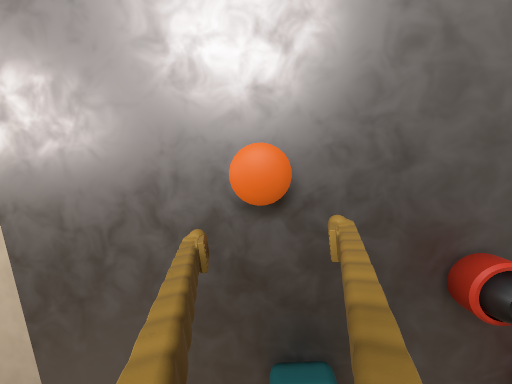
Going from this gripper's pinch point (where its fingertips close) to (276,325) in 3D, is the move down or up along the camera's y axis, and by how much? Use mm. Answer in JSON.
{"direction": "down", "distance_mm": 182}

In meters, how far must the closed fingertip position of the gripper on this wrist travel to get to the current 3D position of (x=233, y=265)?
0.14

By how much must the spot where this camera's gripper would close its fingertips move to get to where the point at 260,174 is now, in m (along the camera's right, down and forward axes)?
(-0.007, -0.080, 0.032)

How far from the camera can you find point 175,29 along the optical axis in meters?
0.29

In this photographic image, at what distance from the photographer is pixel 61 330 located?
36.6 centimetres

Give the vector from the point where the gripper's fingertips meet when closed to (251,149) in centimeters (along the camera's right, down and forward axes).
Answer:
(-1.9, -11.4, 3.4)

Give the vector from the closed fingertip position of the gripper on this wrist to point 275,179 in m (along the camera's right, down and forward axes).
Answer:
(0.014, -0.073, 0.031)

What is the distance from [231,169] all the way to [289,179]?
83 mm

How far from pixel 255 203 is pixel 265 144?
0.09 m

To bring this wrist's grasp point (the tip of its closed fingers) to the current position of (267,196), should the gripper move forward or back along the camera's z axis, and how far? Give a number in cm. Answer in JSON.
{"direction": "forward", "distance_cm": 3.6}

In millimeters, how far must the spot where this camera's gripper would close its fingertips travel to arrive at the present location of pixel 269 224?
90

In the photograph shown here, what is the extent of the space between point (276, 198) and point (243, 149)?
84mm

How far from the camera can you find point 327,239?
0.31m

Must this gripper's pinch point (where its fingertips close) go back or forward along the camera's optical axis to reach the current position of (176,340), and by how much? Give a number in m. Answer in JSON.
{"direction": "back", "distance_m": 0.146}

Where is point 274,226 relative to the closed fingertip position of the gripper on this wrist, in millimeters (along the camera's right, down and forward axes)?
(18, 2, 90)

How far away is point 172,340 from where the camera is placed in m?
0.08

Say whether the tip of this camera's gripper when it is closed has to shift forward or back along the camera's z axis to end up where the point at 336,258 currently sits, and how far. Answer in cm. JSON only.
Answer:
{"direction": "back", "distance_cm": 4.5}

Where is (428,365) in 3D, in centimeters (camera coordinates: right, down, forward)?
(29.7, 29.9, 32.5)

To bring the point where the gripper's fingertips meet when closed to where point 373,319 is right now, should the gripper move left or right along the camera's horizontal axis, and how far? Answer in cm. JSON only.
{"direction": "right", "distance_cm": 3.4}

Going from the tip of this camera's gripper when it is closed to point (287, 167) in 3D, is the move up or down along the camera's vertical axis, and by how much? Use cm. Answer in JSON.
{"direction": "up", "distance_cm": 9.0}
